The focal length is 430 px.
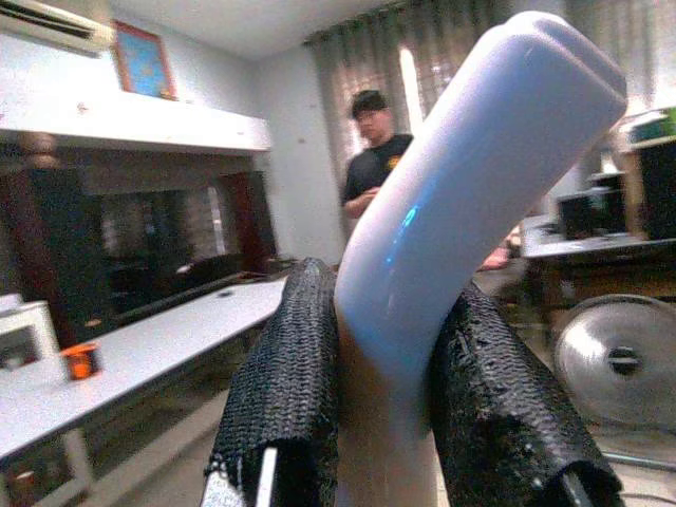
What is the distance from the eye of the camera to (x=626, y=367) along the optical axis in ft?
3.976

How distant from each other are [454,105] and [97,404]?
103.0 centimetres

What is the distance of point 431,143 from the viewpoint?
0.069 meters

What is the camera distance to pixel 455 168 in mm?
67

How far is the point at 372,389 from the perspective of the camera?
0.249 feet

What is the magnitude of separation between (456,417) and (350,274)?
0.029 meters

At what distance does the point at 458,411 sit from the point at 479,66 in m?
0.054

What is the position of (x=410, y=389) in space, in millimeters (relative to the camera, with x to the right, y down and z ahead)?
(13, 25, 75)

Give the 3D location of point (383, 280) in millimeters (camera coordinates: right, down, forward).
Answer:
(8, 5, 71)

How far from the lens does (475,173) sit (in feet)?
0.220

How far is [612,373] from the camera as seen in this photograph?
1.234 m

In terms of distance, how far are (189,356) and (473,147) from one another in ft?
3.599

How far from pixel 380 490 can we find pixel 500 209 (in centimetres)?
5.7

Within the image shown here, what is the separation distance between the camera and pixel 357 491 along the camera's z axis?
8.4 cm

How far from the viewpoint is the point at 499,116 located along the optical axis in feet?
0.215

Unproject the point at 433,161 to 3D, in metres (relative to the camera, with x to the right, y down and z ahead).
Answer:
(0.015, -0.014, 0.068)

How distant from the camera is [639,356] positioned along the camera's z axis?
1.210 m

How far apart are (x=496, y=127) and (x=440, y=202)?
0.046 ft
